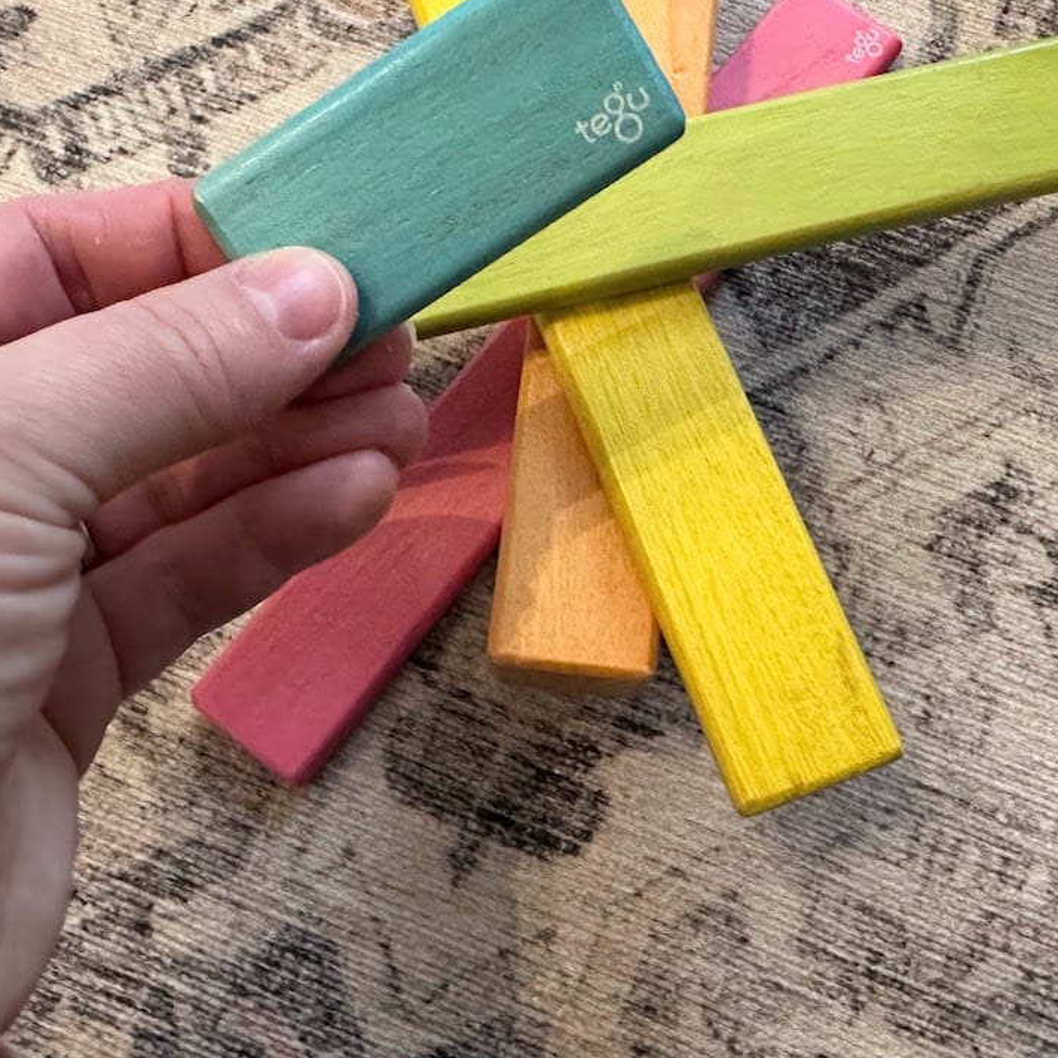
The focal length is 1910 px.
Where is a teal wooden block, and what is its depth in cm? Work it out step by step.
Location: (456, 140)
Endpoints: (228, 254), (638, 36)
Span in the image = sqrt((638 - 228)^2 + (254 - 36)^2) = 464 px
Real span ≈ 6.7 cm
Depth = focal length * real span / span in the image = 1910 * 6.7 / 464 = 27.6 cm
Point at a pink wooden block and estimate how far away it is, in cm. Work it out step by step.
Location: (458, 480)
Endpoints: (244, 745), (835, 2)
Span in the image = sqrt((835 - 244)^2 + (745 - 2)^2) = 949 px
Real span ≈ 17.1 cm
Depth = focal length * real span / span in the image = 1910 * 17.1 / 949 = 34.4 cm
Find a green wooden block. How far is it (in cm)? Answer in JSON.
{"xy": [844, 168], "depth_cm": 33.1}
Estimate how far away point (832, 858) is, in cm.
34.7
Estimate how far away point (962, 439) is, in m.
0.36
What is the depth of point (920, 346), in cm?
36.6
